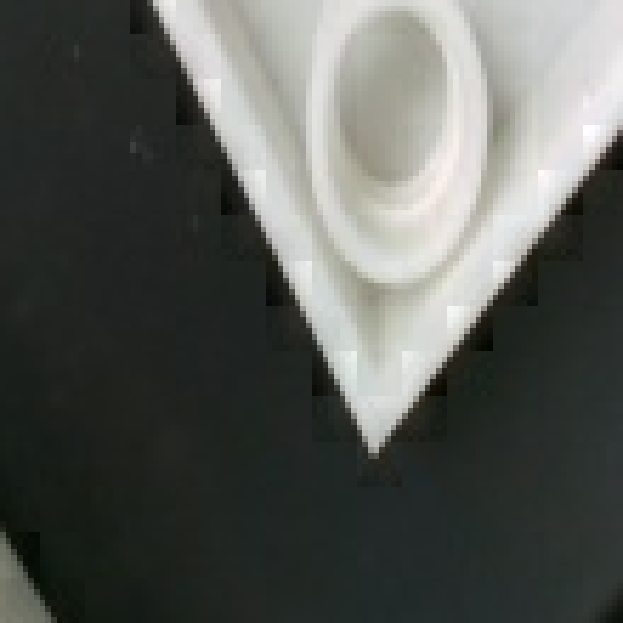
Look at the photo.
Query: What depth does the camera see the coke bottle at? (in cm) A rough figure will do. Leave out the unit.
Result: not in view
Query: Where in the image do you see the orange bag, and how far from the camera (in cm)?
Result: not in frame
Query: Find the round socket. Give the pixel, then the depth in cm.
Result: x=393, y=99, 17 centimeters
